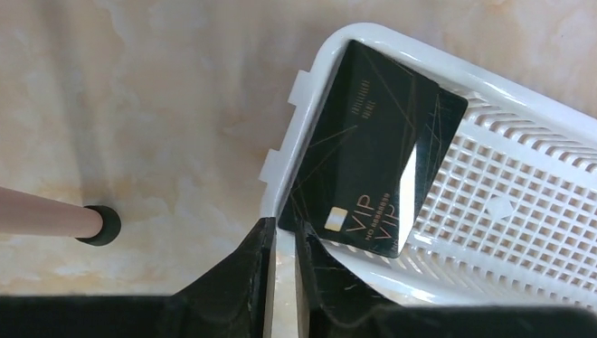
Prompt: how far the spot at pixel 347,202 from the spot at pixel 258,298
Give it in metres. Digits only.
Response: 0.114

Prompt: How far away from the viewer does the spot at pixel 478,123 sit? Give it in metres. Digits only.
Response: 0.218

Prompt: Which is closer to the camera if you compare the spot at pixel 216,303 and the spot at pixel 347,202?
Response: spot at pixel 216,303

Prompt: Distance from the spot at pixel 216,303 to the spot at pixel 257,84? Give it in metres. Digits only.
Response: 0.144

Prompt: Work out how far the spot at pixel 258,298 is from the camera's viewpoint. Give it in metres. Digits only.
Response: 0.078

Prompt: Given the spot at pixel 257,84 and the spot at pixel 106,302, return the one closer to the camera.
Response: spot at pixel 106,302

